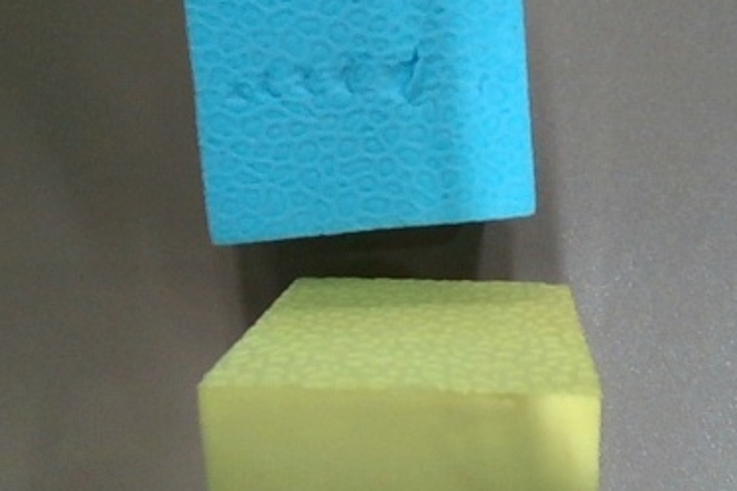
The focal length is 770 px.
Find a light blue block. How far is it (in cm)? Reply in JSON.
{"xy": [355, 24], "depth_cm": 13.4}
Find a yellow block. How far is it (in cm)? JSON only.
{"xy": [399, 424], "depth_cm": 10.2}
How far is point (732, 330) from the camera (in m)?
0.20
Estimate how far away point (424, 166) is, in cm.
13.6
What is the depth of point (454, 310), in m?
0.14
